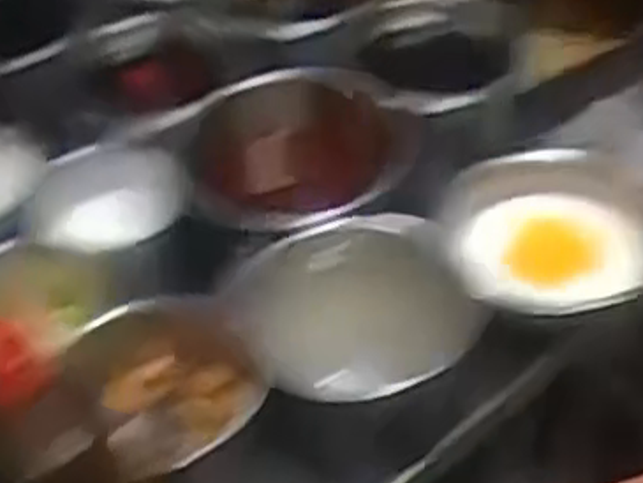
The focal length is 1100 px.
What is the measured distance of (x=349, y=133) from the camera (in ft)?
2.997

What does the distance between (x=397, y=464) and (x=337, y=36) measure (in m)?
0.403

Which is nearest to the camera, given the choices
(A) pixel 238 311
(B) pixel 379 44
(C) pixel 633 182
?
(A) pixel 238 311

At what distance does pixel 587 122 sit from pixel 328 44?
0.241 metres

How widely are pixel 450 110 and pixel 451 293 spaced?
18.1 centimetres

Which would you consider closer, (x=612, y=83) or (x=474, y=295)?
(x=474, y=295)

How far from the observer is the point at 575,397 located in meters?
0.823

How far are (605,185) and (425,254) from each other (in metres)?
0.195

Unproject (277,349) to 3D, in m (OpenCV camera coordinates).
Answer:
(-0.028, 0.069, 0.695)

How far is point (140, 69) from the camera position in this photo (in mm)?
966

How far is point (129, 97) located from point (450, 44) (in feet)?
0.963

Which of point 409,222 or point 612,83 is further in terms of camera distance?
point 612,83

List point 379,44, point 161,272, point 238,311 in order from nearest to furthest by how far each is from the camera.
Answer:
point 238,311
point 161,272
point 379,44

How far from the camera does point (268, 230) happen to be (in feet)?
2.533

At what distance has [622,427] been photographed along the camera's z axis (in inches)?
33.91

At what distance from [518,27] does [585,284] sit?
276 millimetres

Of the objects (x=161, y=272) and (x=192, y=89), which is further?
(x=192, y=89)

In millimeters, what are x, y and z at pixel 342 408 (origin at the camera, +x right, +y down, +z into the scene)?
(13, 105, 683)

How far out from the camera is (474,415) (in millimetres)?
781

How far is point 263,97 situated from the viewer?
89.5 cm

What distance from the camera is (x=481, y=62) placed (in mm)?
1061

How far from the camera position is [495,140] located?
949 millimetres

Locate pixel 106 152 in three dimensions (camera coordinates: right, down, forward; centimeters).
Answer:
(-17.7, -7.3, 91.8)
